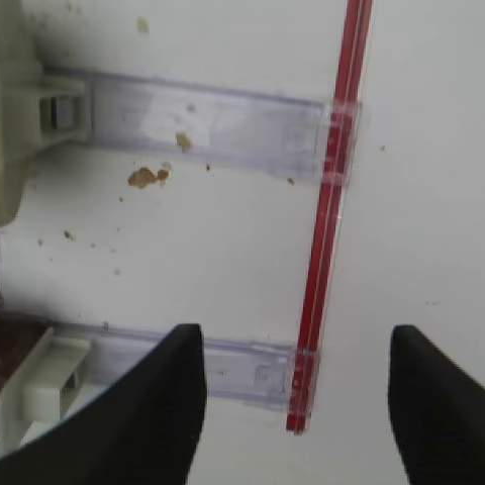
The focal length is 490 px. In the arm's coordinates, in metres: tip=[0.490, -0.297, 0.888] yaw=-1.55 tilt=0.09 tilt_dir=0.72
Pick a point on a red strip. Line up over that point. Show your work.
Red strip: pixel (322, 260)
Where the gripper would land: (309, 217)
Error right in the picture ≈ 0.008 m
Error up in the picture ≈ -0.022 m
Picture right, in the arm's axes = (cos(yaw), sin(yaw)) = (cos(-1.55), sin(-1.55)) = (0.021, -1.000)
Picture up, in the arm's axes = (-sin(yaw), cos(yaw)) = (1.000, 0.021)
Move = error right · picture right + error up · picture up = 0.008 · (0.021, -1.000) + (-0.022) · (1.000, 0.021) = (-0.022, -0.008) m
Goal = tip + move = (0.490, -0.297) + (-0.022, -0.008) = (0.468, -0.305) m
Length of the move = √((-0.022)² + (-0.008)²) = 0.023 m
Lined up before the move (within 0.02 m)? 0.023 ≥ 0.02, so no
